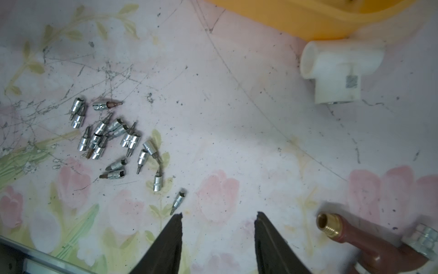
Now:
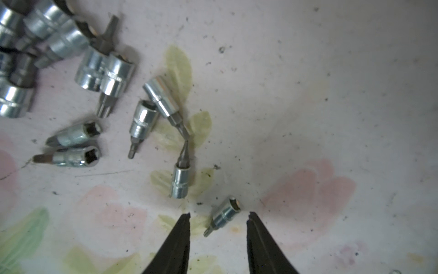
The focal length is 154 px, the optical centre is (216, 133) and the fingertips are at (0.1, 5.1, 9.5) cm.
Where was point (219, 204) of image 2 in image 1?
[176, 196]
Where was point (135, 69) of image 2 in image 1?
[141, 138]
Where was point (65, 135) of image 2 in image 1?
[114, 164]
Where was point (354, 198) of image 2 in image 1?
[240, 190]
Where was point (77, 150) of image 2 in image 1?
[117, 171]
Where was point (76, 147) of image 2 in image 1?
[117, 170]
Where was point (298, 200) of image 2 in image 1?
[214, 192]
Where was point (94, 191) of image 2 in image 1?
[121, 192]
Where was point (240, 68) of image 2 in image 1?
[178, 134]
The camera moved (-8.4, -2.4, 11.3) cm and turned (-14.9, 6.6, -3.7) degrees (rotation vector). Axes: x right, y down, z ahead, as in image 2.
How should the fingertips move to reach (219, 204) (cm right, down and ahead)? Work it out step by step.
Match in image 1: (176, 196)
Lens distortion: small
Corrected for the turn = (176, 196) rotated by (14.9, -6.6, 3.7) degrees = (157, 151)
Shift in x = 157 - 219 = -62 px
Pixels from centre = 157 - 216 = -59 px
Depth = (focal length * move right - pixels from centre * move ahead) / shift = (154 * (-8.4) - (-59) * 11.3) / (-62) = (-1293.6 - (-666.7)) / (-62) = -626.9 / (-62) = 10.1 cm
Right of the camera ≈ 0.2 cm
Down from the camera ≈ 4.3 cm
Offset = (right, down, depth) - fingertips = (0.2, 4.3, 10.1) - (0.1, 5.1, 9.5) = (0.1, -0.8, 0.6) cm
Between the fingers? maybe
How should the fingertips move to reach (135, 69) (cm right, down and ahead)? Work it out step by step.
Match in image 1: (141, 138)
Lens distortion: small, but non-square pixels can throw off triangulation
Estimated depth ≈ 7.9 cm
Right of the camera ≈ -4.2 cm
Down from the camera ≈ -3.1 cm
Offset = (right, down, depth) - fingertips = (-4.2, -3.1, 7.9) - (0.1, 5.1, 9.5) = (-4.3, -8.2, -1.6) cm
Between the fingers? no
